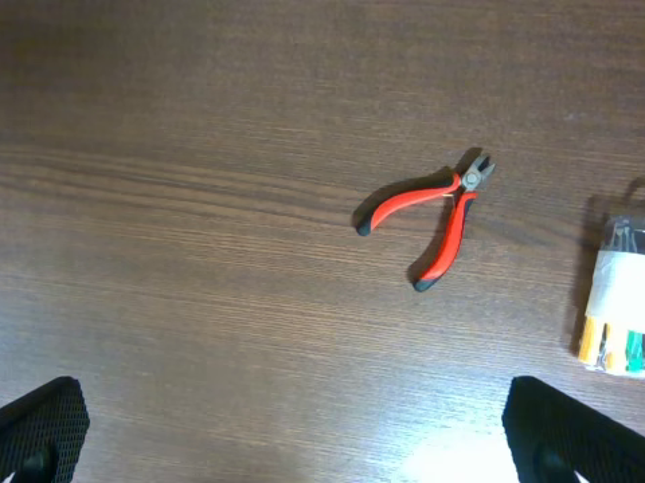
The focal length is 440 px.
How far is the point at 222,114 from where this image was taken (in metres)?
0.335

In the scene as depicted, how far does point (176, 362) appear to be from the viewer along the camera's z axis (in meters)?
0.338

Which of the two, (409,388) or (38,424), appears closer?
(38,424)

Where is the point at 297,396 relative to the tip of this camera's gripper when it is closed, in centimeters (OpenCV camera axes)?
(-1.2, 8.6, 24.5)

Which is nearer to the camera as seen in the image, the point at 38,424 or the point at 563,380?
the point at 38,424

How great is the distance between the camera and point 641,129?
339 millimetres

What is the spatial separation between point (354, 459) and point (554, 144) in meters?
0.284

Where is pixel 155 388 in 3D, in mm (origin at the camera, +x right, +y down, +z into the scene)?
(-134, 118, 338)

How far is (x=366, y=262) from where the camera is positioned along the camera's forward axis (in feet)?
1.108

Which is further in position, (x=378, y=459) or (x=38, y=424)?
(x=378, y=459)

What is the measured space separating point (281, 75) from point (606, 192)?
0.259 metres

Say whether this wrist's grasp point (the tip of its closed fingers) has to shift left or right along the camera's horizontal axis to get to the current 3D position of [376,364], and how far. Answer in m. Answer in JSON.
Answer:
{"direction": "right", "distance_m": 0.049}

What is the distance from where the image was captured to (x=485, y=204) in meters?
0.338

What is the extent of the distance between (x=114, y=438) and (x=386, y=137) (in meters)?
0.322

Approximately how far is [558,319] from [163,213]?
0.313 m

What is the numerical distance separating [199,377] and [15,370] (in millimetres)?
154

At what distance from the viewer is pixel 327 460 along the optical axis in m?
0.341

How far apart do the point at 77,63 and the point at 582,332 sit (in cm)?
44.4

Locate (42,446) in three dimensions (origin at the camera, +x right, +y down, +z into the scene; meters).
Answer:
(-0.052, 0.038, 0.077)

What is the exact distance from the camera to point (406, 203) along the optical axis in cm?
32.8

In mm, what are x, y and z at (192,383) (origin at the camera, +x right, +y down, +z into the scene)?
(-103, 112, 338)

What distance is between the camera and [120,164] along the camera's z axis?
0.335 m

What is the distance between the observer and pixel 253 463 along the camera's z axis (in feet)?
1.116

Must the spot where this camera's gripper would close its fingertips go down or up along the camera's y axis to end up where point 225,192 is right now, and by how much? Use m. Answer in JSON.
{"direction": "up", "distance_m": 0.073}

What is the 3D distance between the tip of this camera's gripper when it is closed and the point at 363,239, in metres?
0.248
